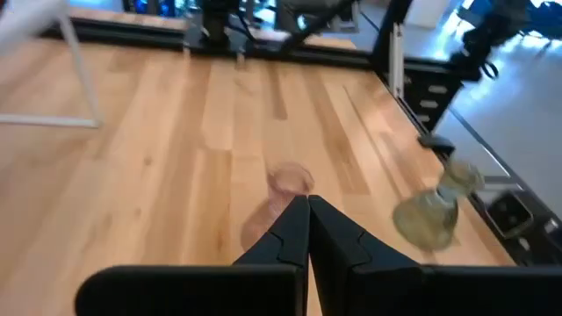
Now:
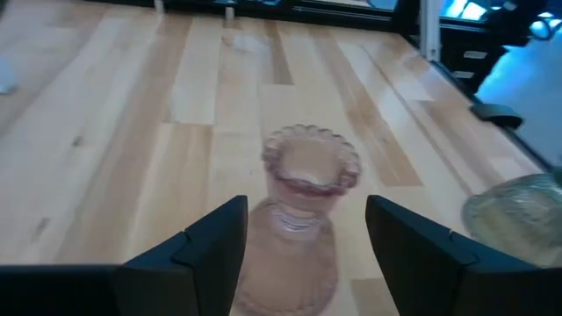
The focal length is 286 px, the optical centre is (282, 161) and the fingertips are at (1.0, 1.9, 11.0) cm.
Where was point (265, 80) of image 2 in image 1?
[267, 115]
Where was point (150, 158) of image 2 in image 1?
[193, 173]
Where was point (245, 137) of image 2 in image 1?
[253, 159]
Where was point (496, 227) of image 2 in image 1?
[413, 220]
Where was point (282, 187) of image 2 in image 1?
[276, 193]
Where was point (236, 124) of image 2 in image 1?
[247, 149]
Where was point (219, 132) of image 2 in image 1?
[236, 156]
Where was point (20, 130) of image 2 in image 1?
[111, 154]
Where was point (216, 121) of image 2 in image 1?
[234, 147]
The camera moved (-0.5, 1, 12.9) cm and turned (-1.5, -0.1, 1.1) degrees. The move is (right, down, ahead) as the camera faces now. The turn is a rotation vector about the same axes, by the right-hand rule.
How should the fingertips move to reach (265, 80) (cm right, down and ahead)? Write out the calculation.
Same point in image 1: (267, 115)
Lens distortion: small
Without the rotation = (267, 115) rotated by (1.5, 0.1, -1.1) degrees = (266, 108)
Parallax in y = 108 - 80 = 28 px
Pixels from centre = 108 - 161 = -53 px
Depth = (focal length × move down - pixels from centre × move ahead) / parallax = (286 × 1 - (-53) × 12.9) / 28 = (286 - (-683.7)) / 28 = 969.7 / 28 = 34.6 cm
Right of the camera = (x - centre x) × depth / focal length = (265 - 282) × 34.6 / 286 = -2.1 cm
Down from the camera = (y - centre y) × depth / focal length = (80 - 161) × 34.6 / 286 = -9.8 cm
From the fingertips = (right, down, depth) - fingertips = (-2.1, -9.8, 34.6) - (1.0, 1.9, 11.0) = (-3.1, -11.7, 23.6) cm
If I closed now, would that point be between the fingertips? no
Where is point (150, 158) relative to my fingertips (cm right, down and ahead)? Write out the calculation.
Same point in image 1: (193, 173)
Lens distortion: small
Without the rotation = (193, 173) rotated by (1.5, 0.1, -1.1) degrees = (194, 167)
Parallax in x = 194 - 150 = 44 px
Pixels from centre = 194 - 282 = -88 px
Depth = (focal length × move right - pixels from centre × move ahead) / parallax = (286 × (-0.5) - (-88) × 12.9) / 44 = (-143 - (-1135.2)) / 44 = 992.2 / 44 = 22.6 cm
Right of the camera = (x - centre x) × depth / focal length = (150 - 282) × 22.6 / 286 = -10.4 cm
Down from the camera = (y - centre y) × depth / focal length = (158 - 161) × 22.6 / 286 = -0.2 cm
From the fingertips = (right, down, depth) - fingertips = (-10.4, -0.2, 22.6) - (1.0, 1.9, 11.0) = (-11.4, -2.1, 11.6) cm
If I closed now, would that point be between the fingertips? no
